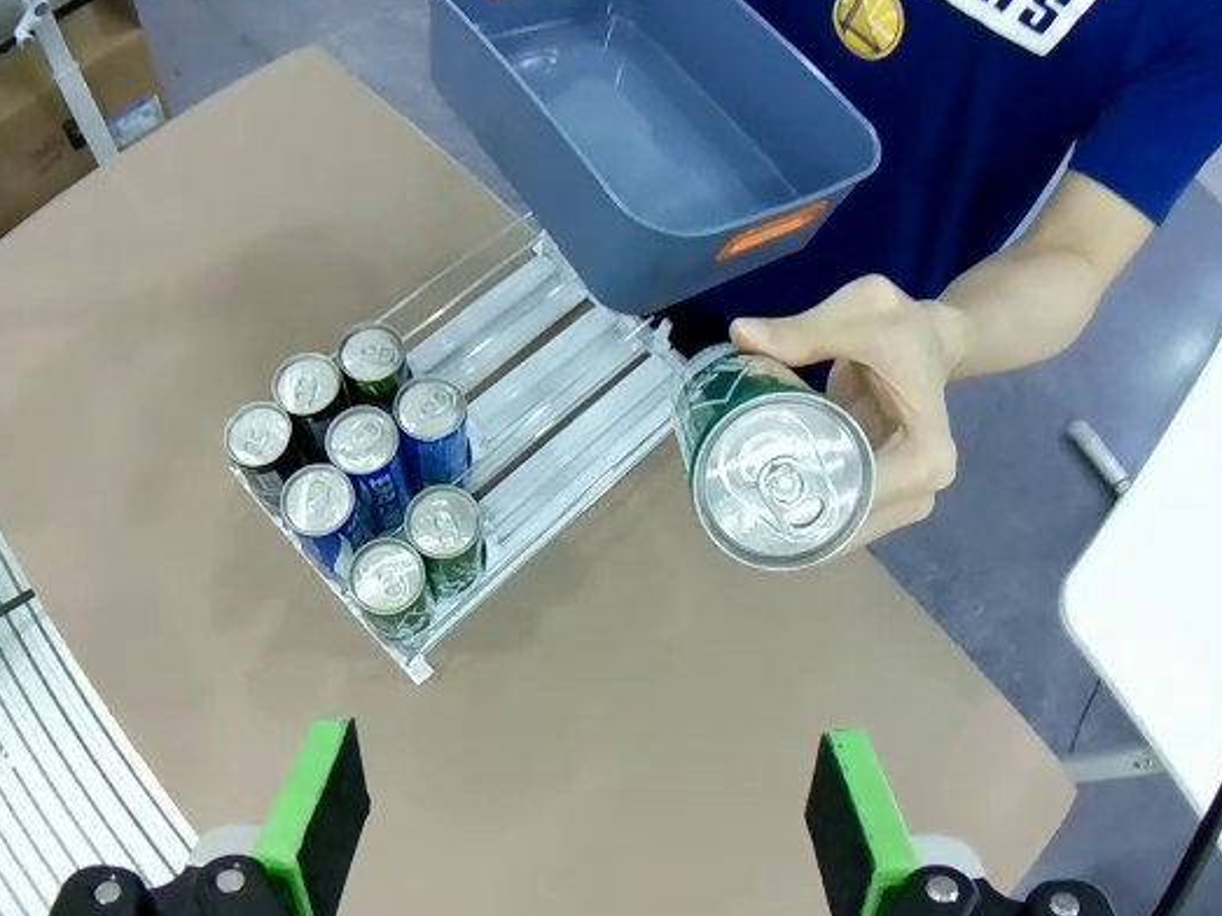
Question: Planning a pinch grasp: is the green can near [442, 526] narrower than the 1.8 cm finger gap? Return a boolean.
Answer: false

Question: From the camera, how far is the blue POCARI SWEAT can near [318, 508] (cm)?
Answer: 55.3 cm

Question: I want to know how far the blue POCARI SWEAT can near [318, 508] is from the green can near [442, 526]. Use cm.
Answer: 8.6 cm

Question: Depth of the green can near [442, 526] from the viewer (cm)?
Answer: 55.8 cm

